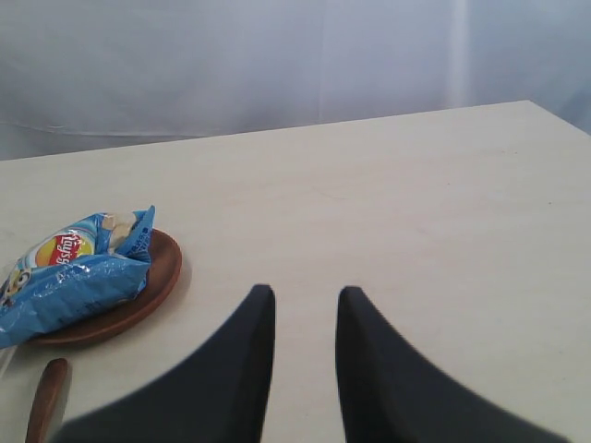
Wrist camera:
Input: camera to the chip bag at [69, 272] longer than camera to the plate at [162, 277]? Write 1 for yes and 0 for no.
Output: 0
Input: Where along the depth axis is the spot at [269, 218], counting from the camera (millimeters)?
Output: 493 millimeters
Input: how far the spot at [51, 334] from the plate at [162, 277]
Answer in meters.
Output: 0.094 meters
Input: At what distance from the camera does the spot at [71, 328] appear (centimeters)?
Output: 35.9 centimeters
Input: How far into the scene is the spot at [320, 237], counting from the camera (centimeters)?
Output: 45.7 centimeters
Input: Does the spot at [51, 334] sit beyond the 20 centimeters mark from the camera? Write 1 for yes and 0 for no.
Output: 1
